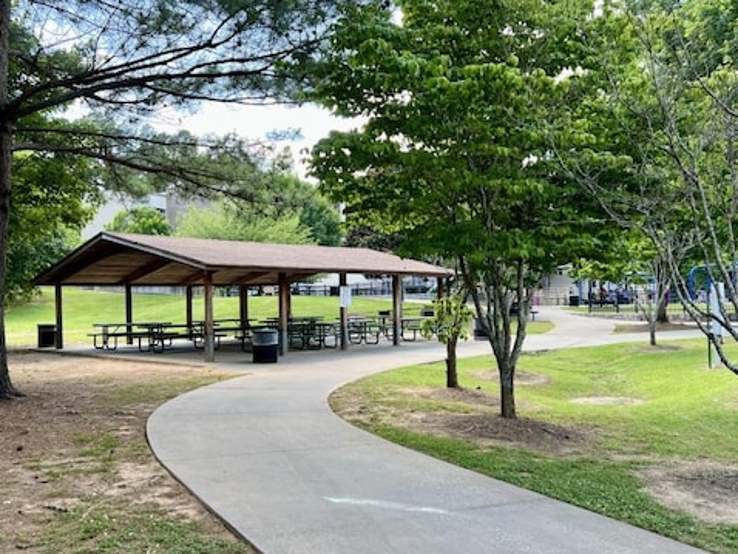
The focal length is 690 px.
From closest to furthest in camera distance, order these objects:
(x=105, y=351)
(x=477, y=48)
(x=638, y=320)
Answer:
(x=477, y=48), (x=105, y=351), (x=638, y=320)

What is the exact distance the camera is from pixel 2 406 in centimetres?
923

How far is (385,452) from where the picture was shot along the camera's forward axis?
6.54 metres

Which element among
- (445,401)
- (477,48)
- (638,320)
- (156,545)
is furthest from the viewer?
(638,320)

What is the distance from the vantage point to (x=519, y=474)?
19.2 feet

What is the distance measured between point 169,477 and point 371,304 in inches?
1494

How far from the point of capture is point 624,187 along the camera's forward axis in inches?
292

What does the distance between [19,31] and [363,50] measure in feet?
21.3

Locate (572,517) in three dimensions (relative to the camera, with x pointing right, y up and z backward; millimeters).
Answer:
(1352, -1607, -4619)

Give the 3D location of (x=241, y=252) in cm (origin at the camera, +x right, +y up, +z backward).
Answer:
(-344, 67, -1850)

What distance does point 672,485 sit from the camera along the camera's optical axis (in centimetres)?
567

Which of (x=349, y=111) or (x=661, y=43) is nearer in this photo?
(x=661, y=43)

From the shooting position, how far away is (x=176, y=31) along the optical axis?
8.66 m

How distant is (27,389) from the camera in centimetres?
1104

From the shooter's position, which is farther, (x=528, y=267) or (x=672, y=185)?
(x=528, y=267)

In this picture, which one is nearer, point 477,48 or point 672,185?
point 672,185

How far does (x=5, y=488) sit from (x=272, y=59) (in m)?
5.78

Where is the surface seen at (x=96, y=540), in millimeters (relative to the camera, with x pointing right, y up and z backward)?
(-1652, -1600, -4106)

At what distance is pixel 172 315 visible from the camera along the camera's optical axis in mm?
39358

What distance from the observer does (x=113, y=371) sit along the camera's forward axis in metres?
14.2

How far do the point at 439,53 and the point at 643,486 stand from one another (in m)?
4.76

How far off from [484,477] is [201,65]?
20.5 feet

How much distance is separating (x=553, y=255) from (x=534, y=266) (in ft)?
1.44
